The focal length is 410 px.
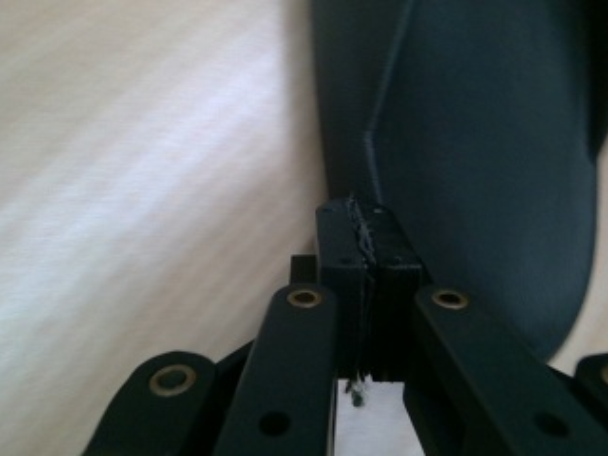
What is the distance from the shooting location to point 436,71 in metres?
0.15

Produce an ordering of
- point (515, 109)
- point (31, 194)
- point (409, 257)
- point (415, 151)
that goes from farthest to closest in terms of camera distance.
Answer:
point (515, 109) → point (415, 151) → point (31, 194) → point (409, 257)

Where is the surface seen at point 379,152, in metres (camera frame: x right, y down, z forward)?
(0.023, -0.023, 0.127)

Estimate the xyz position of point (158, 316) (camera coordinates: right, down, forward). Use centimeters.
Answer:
(-3.9, 2.4, 11.1)

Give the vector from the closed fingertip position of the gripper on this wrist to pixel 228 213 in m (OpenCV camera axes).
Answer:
(-0.033, -0.006, 0.009)

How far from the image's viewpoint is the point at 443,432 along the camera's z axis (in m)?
0.07

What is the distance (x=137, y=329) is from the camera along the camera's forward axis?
0.358ft

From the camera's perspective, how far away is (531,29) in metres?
0.17

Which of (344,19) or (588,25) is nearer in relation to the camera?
(344,19)

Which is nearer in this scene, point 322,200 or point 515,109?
point 322,200

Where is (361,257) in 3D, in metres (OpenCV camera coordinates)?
(0.012, 0.006, 0.085)

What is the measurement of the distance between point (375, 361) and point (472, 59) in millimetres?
126

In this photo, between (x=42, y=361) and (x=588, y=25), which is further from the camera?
(x=588, y=25)

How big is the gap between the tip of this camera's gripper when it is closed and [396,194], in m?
0.03

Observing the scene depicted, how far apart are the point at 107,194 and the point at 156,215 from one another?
14 mm

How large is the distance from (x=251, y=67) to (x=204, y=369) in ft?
0.32

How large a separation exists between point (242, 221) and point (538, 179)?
4.50 inches

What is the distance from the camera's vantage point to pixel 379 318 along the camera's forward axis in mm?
82

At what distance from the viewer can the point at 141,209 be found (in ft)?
0.37

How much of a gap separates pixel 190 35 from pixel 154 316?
0.08m

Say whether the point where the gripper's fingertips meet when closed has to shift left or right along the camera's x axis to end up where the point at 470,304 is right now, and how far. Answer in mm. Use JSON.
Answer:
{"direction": "right", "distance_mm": 19}

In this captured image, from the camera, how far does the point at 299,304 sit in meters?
0.07

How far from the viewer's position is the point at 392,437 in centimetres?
12.5

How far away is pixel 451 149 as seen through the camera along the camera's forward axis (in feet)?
0.47

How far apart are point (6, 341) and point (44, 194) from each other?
0.04 meters

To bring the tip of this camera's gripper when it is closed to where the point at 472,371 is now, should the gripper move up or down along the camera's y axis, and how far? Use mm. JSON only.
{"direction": "down", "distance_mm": 18}

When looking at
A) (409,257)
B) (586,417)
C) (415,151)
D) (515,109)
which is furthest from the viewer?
(515,109)
